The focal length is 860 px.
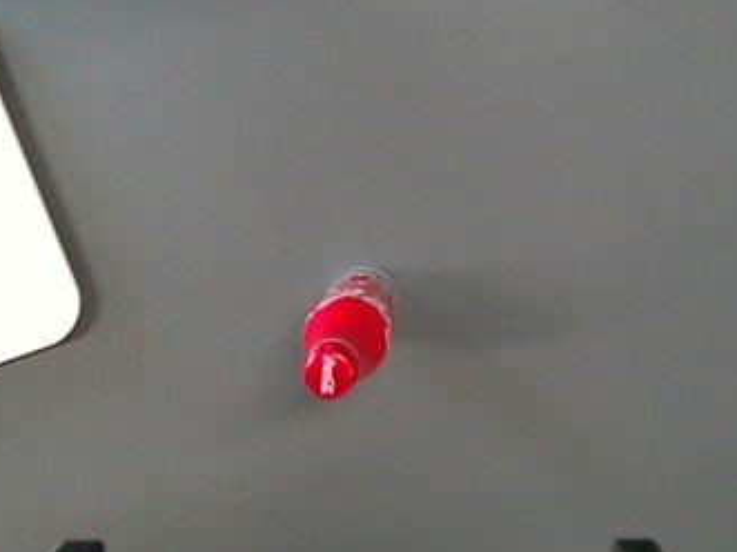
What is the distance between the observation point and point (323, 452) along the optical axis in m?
0.640

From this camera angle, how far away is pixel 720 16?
574 mm

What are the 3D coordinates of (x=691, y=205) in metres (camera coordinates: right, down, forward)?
(0.228, -0.050, 0.596)

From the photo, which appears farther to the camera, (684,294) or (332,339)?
(684,294)

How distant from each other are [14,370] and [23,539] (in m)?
0.133

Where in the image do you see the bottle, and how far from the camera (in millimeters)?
(348, 337), 488 millimeters

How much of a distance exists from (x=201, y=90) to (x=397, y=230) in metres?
0.169

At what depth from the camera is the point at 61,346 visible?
639 millimetres

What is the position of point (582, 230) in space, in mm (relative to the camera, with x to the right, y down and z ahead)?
(152, -32, 603)

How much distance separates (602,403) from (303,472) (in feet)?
0.741

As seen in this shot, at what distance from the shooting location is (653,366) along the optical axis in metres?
0.616

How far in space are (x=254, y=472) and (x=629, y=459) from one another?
10.92 inches

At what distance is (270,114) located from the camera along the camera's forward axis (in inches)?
23.74

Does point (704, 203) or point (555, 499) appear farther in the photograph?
point (555, 499)

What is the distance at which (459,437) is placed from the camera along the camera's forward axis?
632 millimetres

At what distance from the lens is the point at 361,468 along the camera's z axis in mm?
641

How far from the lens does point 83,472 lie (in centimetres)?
65.4

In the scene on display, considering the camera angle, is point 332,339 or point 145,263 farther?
point 145,263
